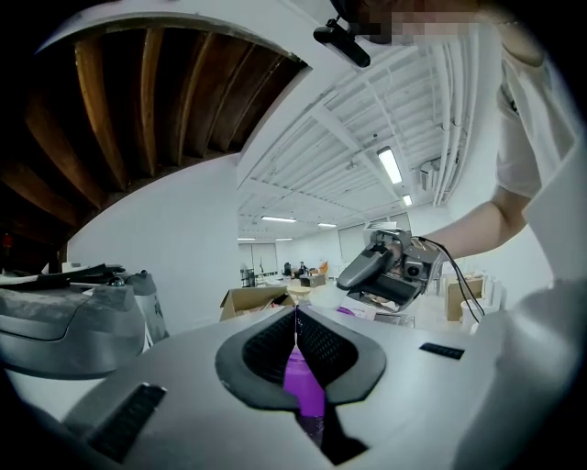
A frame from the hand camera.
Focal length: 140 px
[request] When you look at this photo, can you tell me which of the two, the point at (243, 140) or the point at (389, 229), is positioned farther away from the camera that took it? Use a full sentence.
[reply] Out of the point at (243, 140) and the point at (389, 229), the one further from the camera is the point at (243, 140).
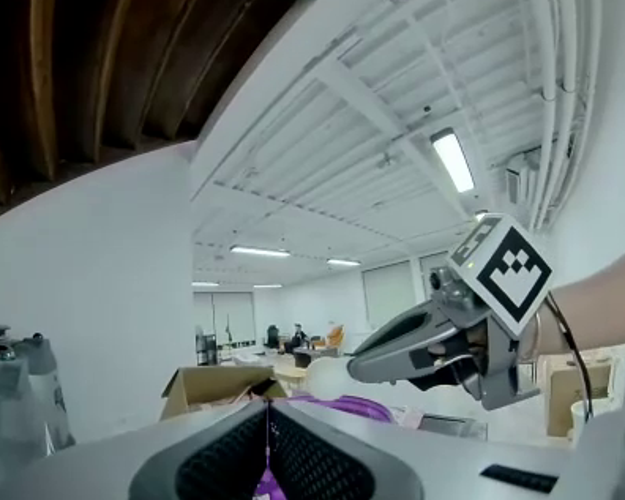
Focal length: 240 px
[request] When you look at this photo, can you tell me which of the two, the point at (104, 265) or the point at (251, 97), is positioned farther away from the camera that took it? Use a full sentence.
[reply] Out of the point at (104, 265) and the point at (251, 97), the one further from the camera is the point at (251, 97).
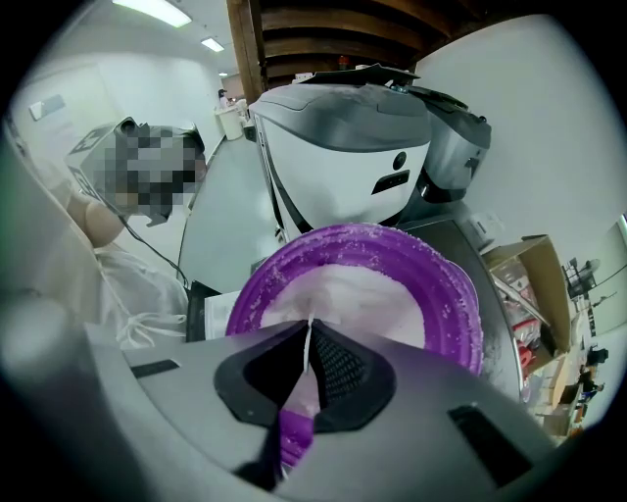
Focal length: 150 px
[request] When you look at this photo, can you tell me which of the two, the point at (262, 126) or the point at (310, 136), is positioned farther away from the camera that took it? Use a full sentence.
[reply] Out of the point at (262, 126) and the point at (310, 136), the one further from the camera is the point at (262, 126).
